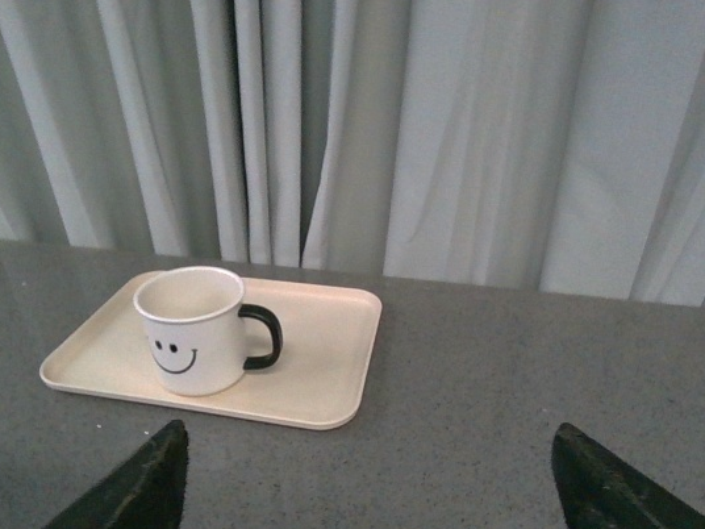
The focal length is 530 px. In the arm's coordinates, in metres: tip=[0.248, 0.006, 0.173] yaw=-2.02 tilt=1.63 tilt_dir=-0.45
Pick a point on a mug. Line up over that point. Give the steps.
Mug: pixel (209, 348)
Spot straight below the gripper: below the picture
Gap right in the picture ≈ -0.111 m
Gap up in the picture ≈ 0.308 m
Picture right, in the arm's axes = (cos(yaw), sin(yaw)) = (cos(-2.02), sin(-2.02)) = (-0.434, -0.901)
Picture up, in the arm's axes = (-sin(yaw), cos(yaw)) = (0.901, -0.434)
Move = gap right · picture right + gap up · picture up = -0.111 · (-0.434, -0.901) + 0.308 · (0.901, -0.434) = (0.326, -0.034) m
Target = tip + move = (0.248, 0.006) + (0.326, -0.034) = (0.574, -0.028) m
Length of the move = √(0.326² + (-0.034)²) = 0.328 m
Lined up already (within 0.02 m)? 0.328 ≥ 0.02, so no
